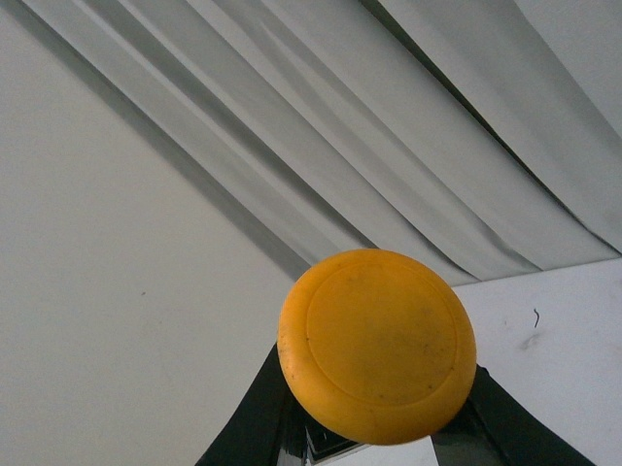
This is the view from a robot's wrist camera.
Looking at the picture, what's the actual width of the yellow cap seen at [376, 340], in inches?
My estimate is 1.4 in.
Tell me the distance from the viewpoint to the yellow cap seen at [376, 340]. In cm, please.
Estimated at 6.7 cm.
